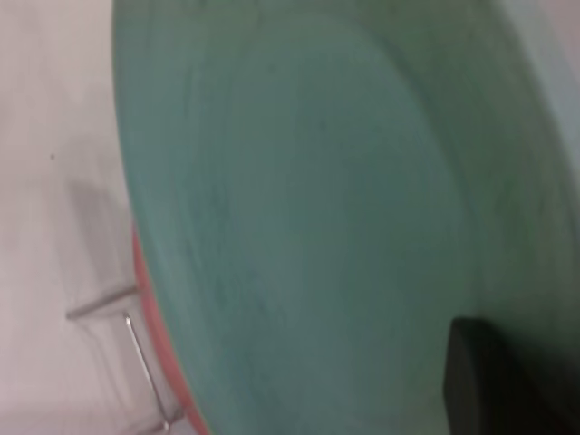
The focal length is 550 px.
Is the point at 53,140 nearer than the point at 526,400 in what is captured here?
No

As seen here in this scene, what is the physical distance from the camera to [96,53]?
39.7 centimetres

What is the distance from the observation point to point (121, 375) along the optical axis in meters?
0.346

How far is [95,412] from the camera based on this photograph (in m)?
0.333

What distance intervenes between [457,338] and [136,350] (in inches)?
10.86

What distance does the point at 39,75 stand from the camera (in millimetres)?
372

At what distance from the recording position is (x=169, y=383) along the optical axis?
1.162ft

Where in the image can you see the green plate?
(316, 209)

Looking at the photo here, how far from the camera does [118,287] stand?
0.359 metres

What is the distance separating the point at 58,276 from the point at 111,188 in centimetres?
6.8

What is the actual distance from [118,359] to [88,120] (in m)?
0.162

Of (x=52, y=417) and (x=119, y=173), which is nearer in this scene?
(x=52, y=417)

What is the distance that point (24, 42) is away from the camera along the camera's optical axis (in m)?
0.374

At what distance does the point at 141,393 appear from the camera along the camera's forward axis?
0.349m

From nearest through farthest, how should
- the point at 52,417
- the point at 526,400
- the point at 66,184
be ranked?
the point at 526,400
the point at 52,417
the point at 66,184

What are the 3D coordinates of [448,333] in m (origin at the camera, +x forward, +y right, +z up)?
(0.137, 0.040, -0.028)

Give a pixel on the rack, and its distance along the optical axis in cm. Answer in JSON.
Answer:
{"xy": [100, 304], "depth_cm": 35.1}

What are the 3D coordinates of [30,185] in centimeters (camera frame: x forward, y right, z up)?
(35.1, -16.0, 2.3)
